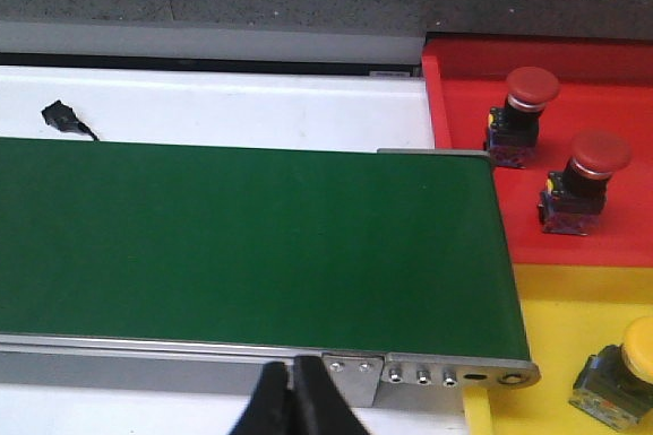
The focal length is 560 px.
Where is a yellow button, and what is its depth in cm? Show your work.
Position in the image: (638, 333)
Endpoints: (637, 320), (637, 376)
Size in pixels = 376 - 320 = 56 px
True size ~ 2.9 cm
Distance from the camera = focal length * true size / size in pixels = 560 * 2.9 / 56 = 29.0 cm
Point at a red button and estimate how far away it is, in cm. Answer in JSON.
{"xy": [533, 85], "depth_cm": 40.9}
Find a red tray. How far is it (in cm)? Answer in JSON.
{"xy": [606, 77], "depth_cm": 51.8}
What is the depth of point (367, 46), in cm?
52.1
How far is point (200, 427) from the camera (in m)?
0.341
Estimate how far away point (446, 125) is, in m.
0.452
